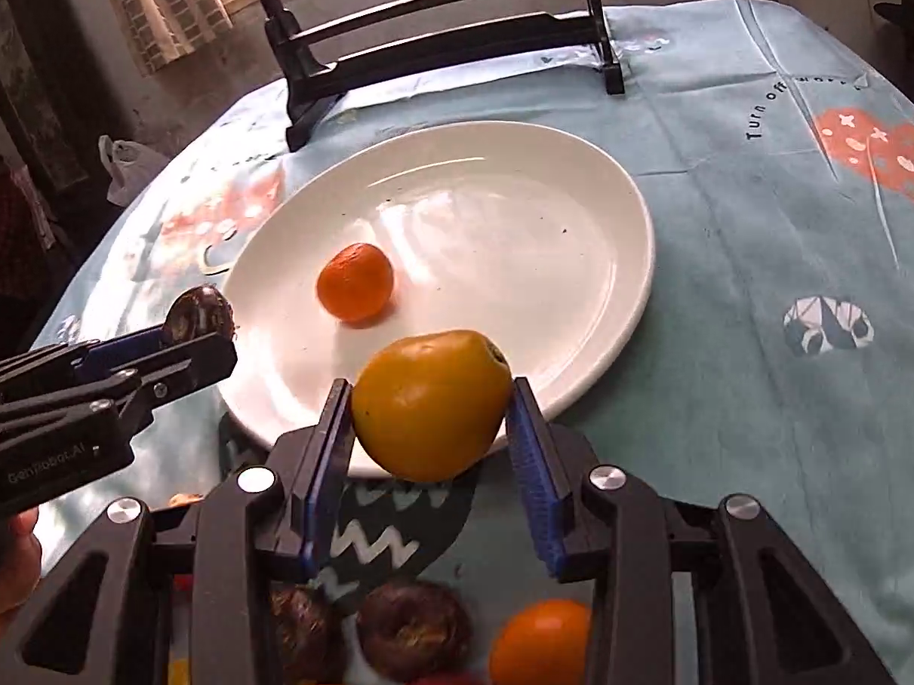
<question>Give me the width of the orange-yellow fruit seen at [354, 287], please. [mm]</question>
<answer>44</answer>
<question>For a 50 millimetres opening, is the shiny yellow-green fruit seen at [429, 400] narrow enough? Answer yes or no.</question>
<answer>yes</answer>
